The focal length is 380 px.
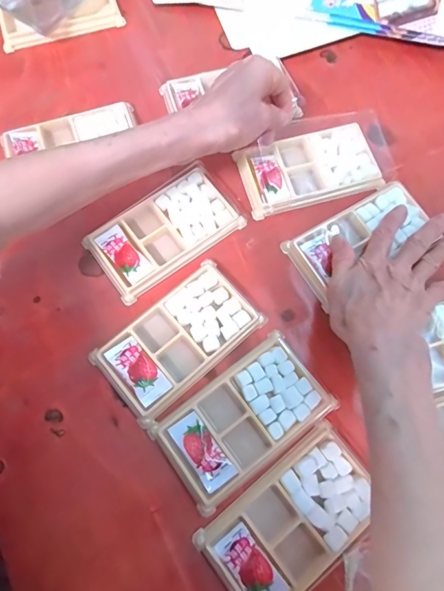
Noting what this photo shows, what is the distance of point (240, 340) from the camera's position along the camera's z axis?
33.0 cm

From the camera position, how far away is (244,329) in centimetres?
32.7

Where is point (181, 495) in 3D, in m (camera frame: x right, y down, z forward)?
(-0.032, 0.158, 0.297)

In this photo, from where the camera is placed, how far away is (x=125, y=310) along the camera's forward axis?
342mm

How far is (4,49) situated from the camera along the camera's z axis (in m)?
0.431

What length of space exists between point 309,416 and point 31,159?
0.907 ft

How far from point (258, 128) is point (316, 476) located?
28.0 cm

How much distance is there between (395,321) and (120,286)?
228 millimetres

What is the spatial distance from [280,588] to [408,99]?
48.5 cm

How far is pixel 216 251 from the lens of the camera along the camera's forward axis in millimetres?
361

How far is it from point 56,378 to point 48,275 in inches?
3.77

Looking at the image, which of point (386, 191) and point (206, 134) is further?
point (386, 191)

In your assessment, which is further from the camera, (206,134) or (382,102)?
(382,102)

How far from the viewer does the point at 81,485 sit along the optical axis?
11.97 inches

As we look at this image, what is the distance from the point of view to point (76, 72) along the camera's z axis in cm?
42.8

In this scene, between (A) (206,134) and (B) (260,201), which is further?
(B) (260,201)

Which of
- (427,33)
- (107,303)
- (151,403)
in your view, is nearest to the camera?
(151,403)

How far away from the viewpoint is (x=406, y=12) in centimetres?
42.4

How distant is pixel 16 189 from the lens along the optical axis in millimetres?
240

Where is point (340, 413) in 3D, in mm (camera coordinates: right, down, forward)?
(100, 100, 319)

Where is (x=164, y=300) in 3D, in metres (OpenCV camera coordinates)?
(-0.051, 0.004, 0.334)

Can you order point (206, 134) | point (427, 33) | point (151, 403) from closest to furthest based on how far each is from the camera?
point (206, 134) < point (151, 403) < point (427, 33)

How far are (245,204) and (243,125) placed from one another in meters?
0.096
